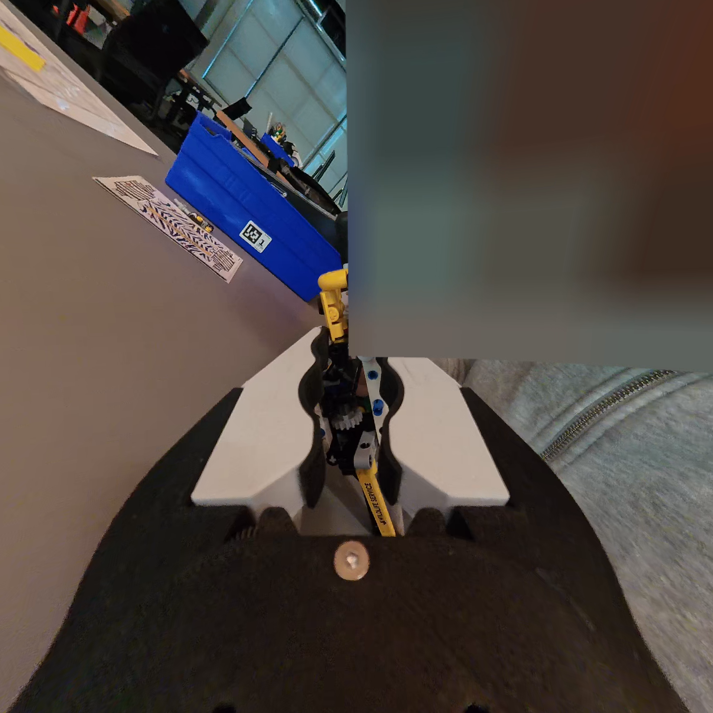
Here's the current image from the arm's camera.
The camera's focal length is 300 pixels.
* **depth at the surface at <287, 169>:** 60 in
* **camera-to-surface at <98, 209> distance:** 10 in
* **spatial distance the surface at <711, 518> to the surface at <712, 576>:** 1 in
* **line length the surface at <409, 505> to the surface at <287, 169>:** 71 in
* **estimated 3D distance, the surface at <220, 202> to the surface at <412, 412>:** 19 in
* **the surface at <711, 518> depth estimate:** 6 in
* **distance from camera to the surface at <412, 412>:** 3 in
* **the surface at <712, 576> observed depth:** 6 in
